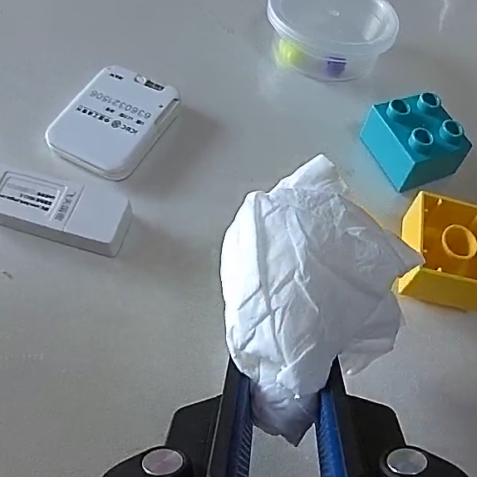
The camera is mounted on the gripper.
Relative to the white tissue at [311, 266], is steering to the right a move away from or toward it?

Toward

To keep a napkin apart from the white tissue, which side of the photo, left or right, should it be placed on?

Left

